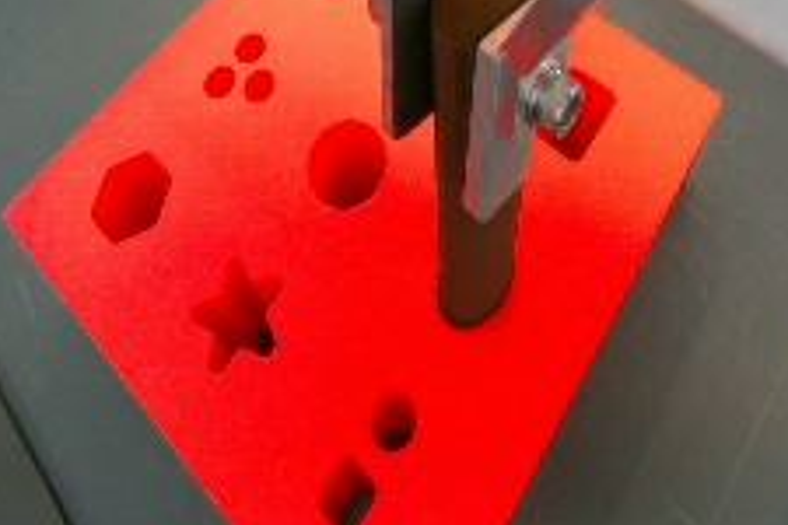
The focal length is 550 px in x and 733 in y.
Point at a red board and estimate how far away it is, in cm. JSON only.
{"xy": [523, 491], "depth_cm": 18.4}
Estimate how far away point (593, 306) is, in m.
0.207
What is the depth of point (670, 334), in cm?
25.2
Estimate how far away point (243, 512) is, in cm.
18.6
